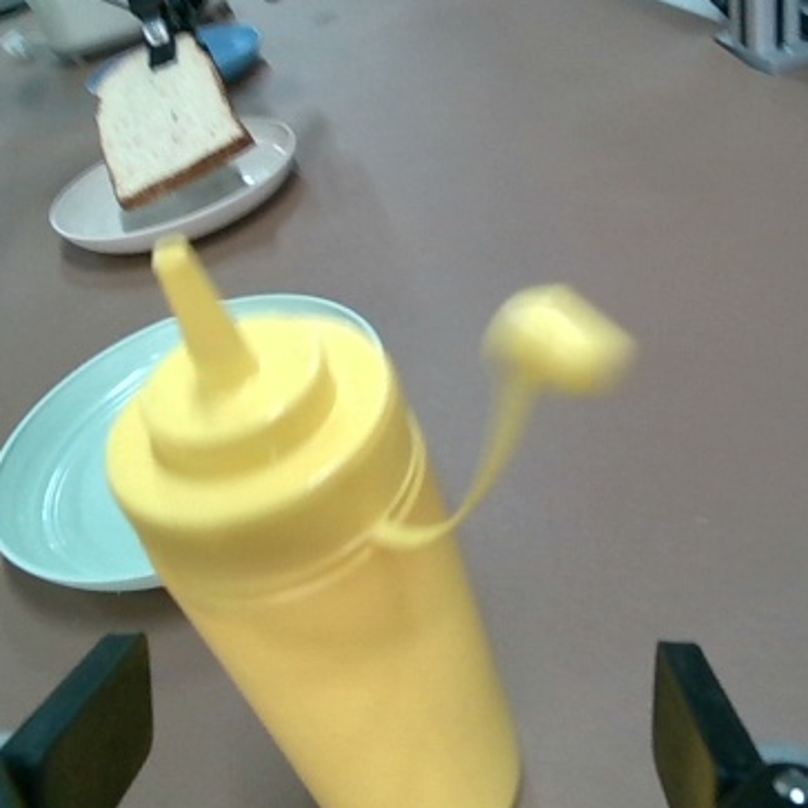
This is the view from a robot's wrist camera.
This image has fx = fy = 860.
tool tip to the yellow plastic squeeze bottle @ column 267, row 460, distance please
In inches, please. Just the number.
1.9
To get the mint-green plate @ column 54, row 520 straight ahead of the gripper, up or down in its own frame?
down
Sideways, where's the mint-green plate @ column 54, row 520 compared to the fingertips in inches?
left 7.0
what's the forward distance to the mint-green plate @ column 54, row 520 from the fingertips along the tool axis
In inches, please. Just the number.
9.0
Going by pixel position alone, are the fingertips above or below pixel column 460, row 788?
above
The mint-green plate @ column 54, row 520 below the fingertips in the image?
no
